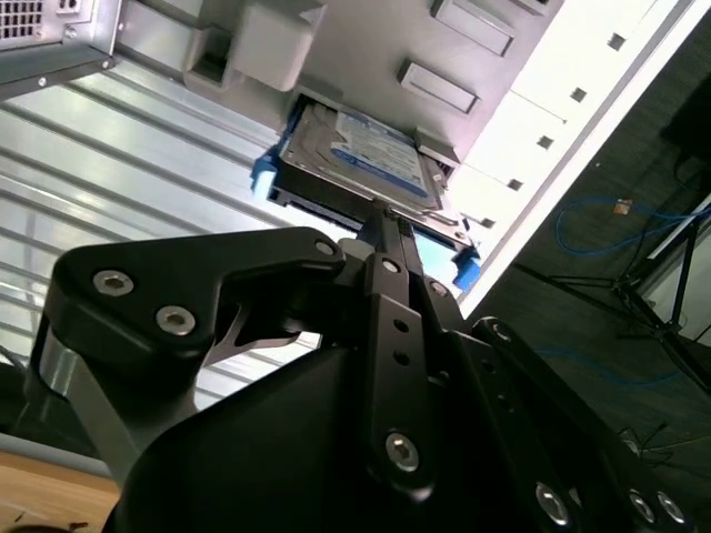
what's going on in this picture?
a black robotic gripper is reaching into an open metal case toward a hard drive in a caddy with blue ends.
closer one? the disk at (x=356, y=154) / the point at (x=252, y=72)
The point at (x=252, y=72).
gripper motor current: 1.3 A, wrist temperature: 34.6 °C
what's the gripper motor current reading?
1.3 A
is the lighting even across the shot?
no, bright inside the case, dark at right
How far does the camera sit from the point at (x=268, y=17)? Round it.
17 cm.
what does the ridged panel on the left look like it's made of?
shiny bare metal
